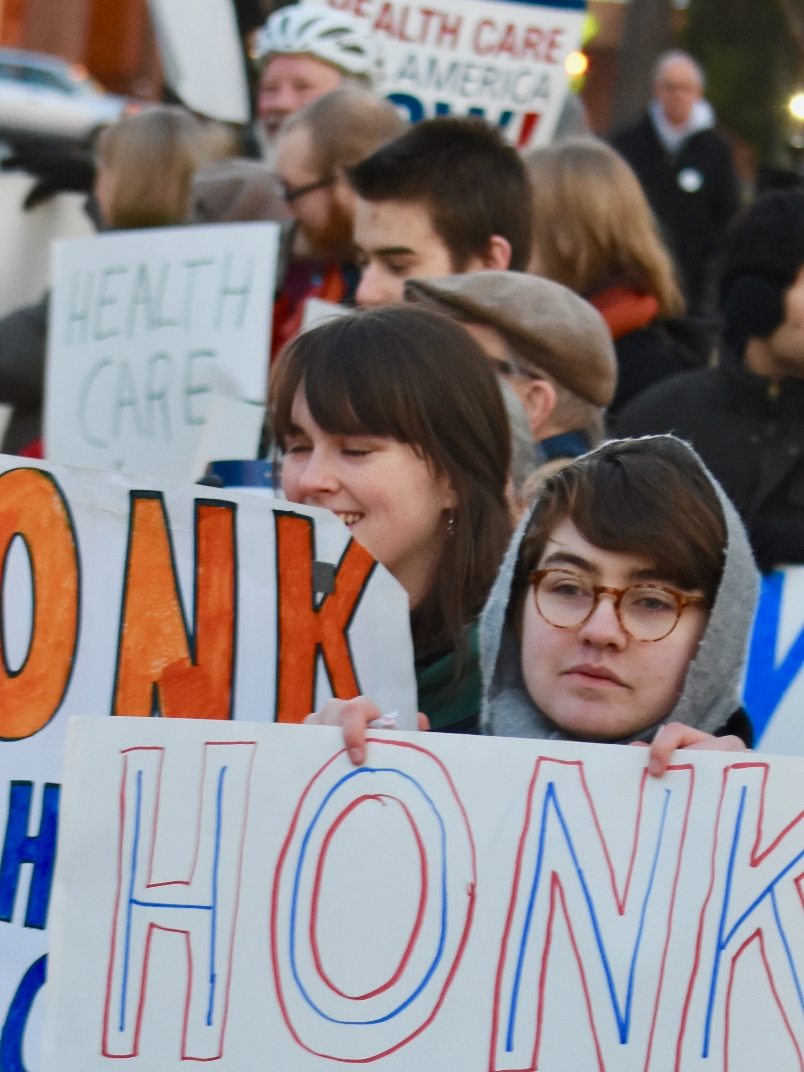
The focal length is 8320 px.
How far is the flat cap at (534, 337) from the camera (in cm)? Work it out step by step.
Edges: (406, 280), (607, 407)
Actual size ≈ 27.1 cm
Size in the image = √((607 - 406)² + (407 - 280)²) = 238 px
Depth = focal length × actual size / size in the image = 8320 × 27.1 / 238 = 947.4 cm
